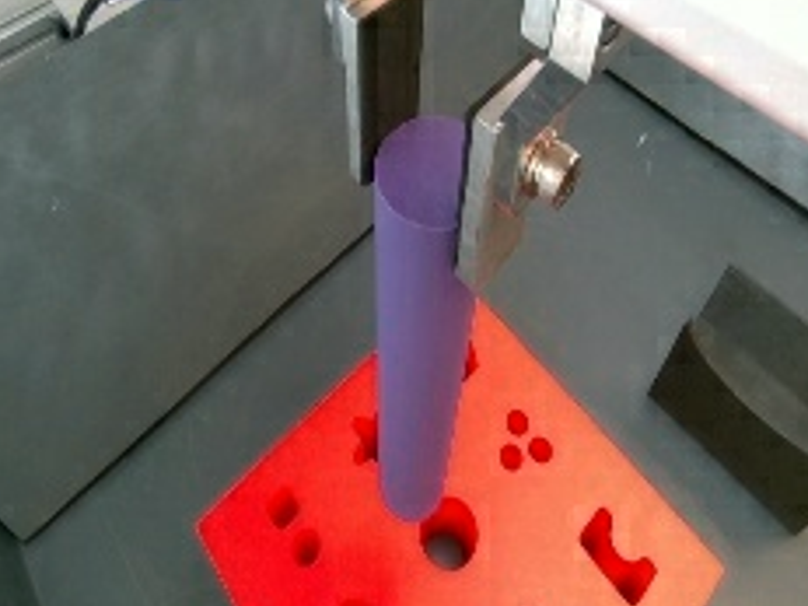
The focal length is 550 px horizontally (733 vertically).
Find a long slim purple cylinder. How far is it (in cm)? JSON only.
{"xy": [417, 334], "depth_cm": 17.1}
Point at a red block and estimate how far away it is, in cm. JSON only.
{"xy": [540, 579], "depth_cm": 32.3}
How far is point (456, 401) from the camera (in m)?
0.209
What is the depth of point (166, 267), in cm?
41.8
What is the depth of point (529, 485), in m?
0.349
